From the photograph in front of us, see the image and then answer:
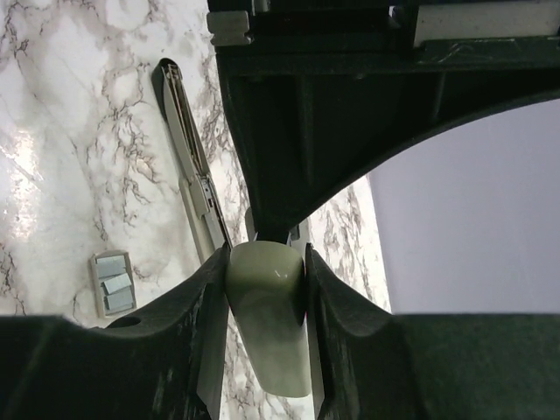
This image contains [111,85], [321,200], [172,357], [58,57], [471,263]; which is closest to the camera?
[172,357]

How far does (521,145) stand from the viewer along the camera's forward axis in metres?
0.556

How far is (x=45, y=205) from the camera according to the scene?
0.967 feet

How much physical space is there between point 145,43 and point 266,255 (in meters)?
0.393

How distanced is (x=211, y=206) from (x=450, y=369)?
372 mm

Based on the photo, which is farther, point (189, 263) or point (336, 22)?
point (189, 263)

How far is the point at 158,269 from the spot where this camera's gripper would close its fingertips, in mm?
242

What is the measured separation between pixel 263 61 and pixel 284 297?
0.246 ft

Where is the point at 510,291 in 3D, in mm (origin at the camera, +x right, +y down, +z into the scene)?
(369, 129, 549)

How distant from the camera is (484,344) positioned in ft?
0.105

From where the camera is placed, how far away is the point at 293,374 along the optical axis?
0.156 metres

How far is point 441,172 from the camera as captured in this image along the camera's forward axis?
0.644 m

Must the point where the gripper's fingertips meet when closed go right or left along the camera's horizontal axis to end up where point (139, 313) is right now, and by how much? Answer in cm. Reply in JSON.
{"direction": "left", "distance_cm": 2.8}

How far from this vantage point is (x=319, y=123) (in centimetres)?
11.3

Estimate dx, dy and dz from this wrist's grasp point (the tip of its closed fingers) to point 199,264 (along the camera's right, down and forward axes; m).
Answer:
(-0.088, 0.040, 0.242)

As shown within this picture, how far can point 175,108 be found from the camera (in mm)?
387

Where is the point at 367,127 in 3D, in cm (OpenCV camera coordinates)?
(2.8, -2.8, 11.2)

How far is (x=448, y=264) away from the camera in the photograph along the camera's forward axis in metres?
0.620

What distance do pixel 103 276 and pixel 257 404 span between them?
0.234 metres

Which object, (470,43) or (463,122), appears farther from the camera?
(463,122)

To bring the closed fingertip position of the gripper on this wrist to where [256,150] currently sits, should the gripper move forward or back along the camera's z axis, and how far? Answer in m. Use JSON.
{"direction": "back", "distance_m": 0.026}

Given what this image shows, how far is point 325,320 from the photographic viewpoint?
7.5cm

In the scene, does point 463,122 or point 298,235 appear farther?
point 298,235

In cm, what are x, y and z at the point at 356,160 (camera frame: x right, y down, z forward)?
(2.6, -1.8, 12.0)

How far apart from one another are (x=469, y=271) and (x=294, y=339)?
563 mm

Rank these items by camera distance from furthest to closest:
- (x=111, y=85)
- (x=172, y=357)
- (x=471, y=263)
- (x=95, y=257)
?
1. (x=471, y=263)
2. (x=111, y=85)
3. (x=95, y=257)
4. (x=172, y=357)

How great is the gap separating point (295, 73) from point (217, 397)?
0.322ft
